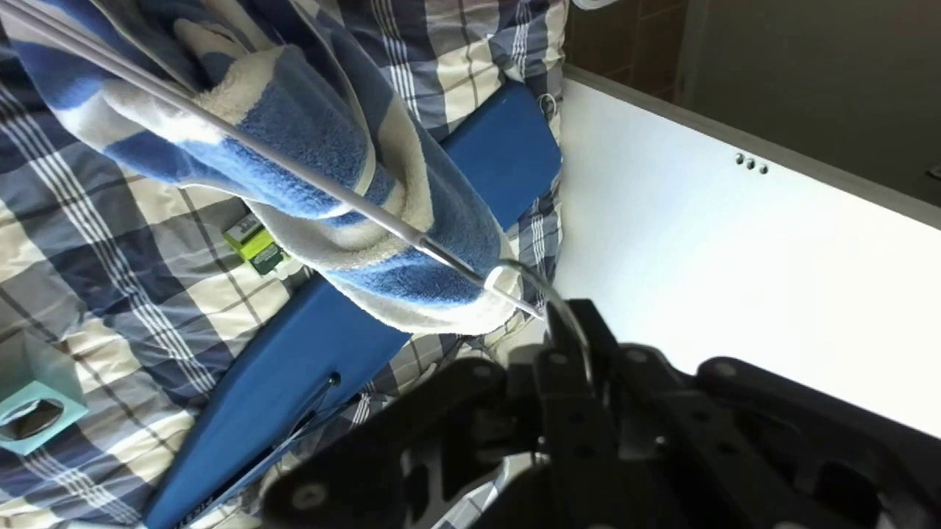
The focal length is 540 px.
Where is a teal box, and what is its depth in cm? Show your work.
Location: (40, 388)
Endpoints: (43, 342), (43, 443)
Apparent size = 443 - 342 = 101 px
True size ~ 16.4 cm
Depth = focal length * true size / apparent size = 540 * 16.4 / 101 = 87.7 cm
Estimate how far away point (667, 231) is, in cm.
134.4
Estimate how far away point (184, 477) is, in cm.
119.5
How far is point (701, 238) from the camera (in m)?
1.263
